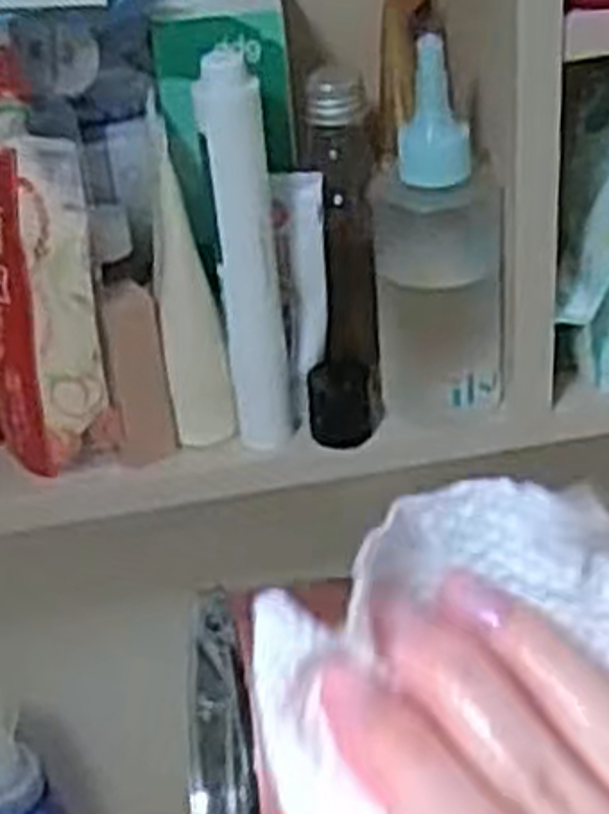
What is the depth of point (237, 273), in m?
0.49
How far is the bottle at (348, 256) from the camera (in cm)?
53.0
